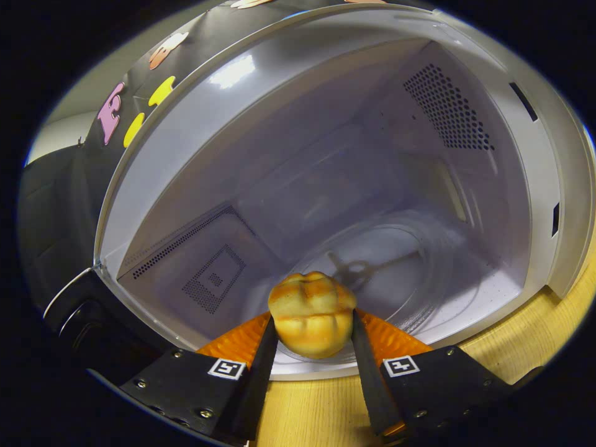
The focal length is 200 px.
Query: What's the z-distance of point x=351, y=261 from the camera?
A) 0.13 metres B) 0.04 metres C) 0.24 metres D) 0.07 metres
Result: C) 0.24 metres
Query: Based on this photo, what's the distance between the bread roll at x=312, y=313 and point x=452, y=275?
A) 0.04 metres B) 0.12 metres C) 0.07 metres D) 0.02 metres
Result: B) 0.12 metres
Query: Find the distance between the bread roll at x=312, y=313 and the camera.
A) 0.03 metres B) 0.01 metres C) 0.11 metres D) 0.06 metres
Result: C) 0.11 metres
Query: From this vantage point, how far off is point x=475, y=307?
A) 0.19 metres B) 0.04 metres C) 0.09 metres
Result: C) 0.09 metres
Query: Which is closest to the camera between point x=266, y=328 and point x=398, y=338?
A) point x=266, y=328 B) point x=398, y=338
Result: B) point x=398, y=338
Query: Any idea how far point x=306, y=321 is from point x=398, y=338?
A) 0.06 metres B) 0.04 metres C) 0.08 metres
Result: A) 0.06 metres
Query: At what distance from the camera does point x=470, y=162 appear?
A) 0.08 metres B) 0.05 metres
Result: A) 0.08 metres
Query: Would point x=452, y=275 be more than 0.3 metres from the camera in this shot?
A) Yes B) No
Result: B) No
